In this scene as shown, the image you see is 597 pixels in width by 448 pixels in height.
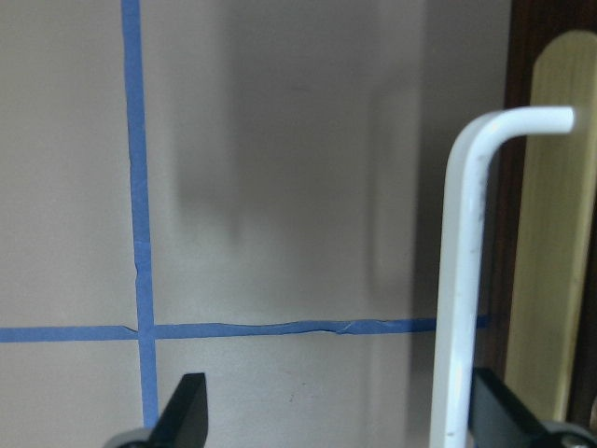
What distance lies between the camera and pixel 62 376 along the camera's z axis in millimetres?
279

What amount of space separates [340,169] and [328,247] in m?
0.052

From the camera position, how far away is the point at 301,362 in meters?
0.299

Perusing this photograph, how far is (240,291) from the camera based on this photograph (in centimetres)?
28.3

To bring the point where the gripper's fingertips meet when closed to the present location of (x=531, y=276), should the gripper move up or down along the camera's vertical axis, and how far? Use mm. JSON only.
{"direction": "up", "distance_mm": 38}

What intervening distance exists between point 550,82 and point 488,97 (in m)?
0.133

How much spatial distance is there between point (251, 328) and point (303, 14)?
0.198 m

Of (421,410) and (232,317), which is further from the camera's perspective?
(421,410)

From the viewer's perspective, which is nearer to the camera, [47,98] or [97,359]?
[47,98]

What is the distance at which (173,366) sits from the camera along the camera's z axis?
0.944ft

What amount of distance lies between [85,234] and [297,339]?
0.151 metres

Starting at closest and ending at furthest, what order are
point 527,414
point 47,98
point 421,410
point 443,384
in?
1. point 527,414
2. point 443,384
3. point 47,98
4. point 421,410

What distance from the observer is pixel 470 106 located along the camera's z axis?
0.911 feet

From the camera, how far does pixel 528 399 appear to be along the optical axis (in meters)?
0.167

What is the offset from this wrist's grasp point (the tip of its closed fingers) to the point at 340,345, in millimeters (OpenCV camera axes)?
(15, 26, 140)

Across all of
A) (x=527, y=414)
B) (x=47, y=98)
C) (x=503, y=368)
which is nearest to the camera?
(x=527, y=414)

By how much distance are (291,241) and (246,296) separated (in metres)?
0.047

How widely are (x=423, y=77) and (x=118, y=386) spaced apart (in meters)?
0.281

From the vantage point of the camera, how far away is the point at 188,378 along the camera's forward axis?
0.140 m

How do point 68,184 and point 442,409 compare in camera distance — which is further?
point 68,184

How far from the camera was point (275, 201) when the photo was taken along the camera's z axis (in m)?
0.274

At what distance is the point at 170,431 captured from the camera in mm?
111

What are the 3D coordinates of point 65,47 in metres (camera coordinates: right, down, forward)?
(-0.131, -0.100, 0.240)

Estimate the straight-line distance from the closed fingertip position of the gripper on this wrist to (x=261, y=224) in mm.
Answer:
135

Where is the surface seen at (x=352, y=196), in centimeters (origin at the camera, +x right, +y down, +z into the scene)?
(3.3, -1.9, 28.0)

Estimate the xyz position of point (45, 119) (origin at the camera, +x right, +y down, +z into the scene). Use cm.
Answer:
(-14.6, -6.1, 24.7)

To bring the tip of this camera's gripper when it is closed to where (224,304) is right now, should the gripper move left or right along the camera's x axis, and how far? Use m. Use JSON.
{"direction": "left", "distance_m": 0.063}
